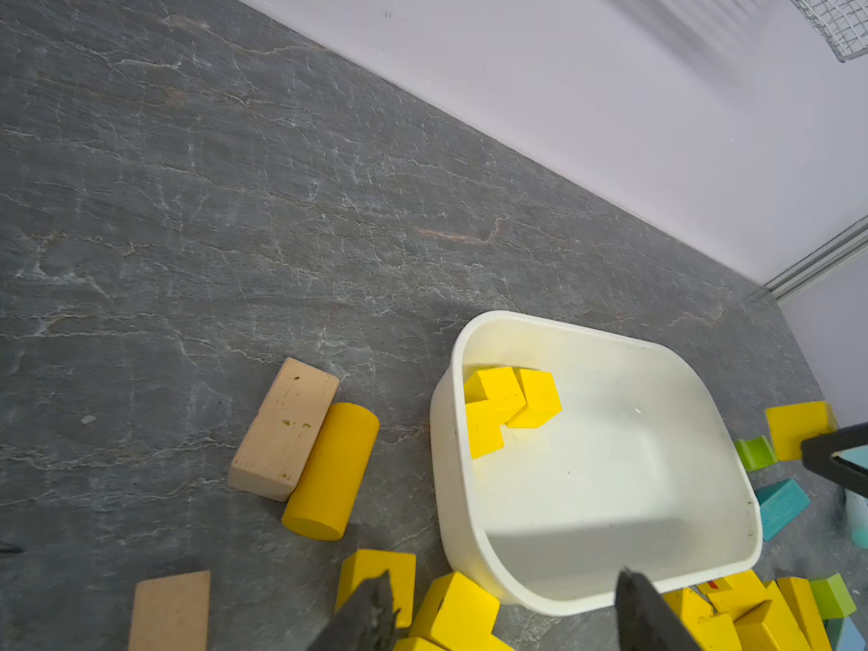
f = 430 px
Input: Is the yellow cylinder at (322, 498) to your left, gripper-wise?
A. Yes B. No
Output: A. Yes
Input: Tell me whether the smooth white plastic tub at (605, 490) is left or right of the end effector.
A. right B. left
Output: A. right
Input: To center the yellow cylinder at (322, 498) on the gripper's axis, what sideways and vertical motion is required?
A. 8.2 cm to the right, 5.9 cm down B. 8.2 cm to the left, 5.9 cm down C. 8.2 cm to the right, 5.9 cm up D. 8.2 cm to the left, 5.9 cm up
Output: B. 8.2 cm to the left, 5.9 cm down
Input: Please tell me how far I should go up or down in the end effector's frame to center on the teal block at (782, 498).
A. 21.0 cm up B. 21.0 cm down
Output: B. 21.0 cm down
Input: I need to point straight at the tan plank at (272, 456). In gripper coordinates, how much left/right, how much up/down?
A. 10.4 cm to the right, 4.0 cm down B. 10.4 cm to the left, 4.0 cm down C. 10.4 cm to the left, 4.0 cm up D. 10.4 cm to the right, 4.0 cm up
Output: B. 10.4 cm to the left, 4.0 cm down
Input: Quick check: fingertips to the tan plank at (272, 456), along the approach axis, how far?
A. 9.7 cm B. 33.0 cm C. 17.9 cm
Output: A. 9.7 cm
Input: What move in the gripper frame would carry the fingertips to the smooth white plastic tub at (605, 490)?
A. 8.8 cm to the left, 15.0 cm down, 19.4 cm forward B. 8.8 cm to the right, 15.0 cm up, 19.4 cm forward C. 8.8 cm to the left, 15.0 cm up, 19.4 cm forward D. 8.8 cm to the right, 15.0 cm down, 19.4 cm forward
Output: D. 8.8 cm to the right, 15.0 cm down, 19.4 cm forward
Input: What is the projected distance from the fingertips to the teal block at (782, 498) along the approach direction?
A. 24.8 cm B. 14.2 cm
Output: A. 24.8 cm
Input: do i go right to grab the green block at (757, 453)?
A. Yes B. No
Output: A. Yes
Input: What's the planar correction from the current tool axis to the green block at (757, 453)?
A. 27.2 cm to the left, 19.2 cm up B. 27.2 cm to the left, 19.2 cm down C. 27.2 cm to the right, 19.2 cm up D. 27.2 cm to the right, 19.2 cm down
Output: D. 27.2 cm to the right, 19.2 cm down
